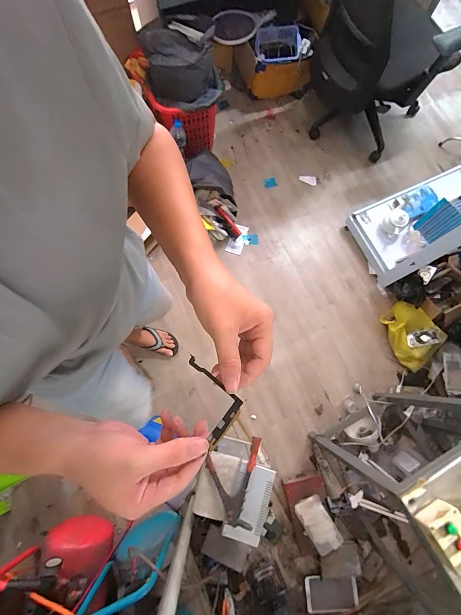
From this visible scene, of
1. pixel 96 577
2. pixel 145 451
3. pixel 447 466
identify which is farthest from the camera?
pixel 96 577

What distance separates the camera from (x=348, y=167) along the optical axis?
165.2 centimetres

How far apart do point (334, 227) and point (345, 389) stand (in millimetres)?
834

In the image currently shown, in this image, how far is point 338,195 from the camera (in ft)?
5.23

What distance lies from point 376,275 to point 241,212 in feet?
2.50

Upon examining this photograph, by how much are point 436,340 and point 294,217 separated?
0.90 meters

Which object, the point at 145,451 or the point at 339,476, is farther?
the point at 339,476

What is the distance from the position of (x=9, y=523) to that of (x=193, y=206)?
1568mm

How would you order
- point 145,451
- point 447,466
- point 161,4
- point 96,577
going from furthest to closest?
point 161,4 → point 96,577 → point 447,466 → point 145,451

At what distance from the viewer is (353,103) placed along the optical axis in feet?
4.81

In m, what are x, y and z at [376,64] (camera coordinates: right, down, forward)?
(0.631, -1.051, 1.245)

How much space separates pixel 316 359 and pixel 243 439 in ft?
1.66

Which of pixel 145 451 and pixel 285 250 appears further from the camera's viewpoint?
pixel 285 250

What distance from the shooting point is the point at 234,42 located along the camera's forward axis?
5.061 ft

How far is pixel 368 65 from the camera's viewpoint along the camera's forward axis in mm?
1280

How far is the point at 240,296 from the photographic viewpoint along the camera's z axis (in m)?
0.31

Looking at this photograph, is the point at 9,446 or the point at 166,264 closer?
the point at 9,446

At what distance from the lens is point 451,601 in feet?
3.57

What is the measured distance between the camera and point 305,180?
5.291 feet

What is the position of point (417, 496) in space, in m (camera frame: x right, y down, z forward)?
(0.390, 0.394, 0.623)

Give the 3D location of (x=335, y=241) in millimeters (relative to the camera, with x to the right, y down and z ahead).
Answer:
(561, -360, 1567)

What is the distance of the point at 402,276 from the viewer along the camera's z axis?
132.9 centimetres

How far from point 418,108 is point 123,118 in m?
2.12
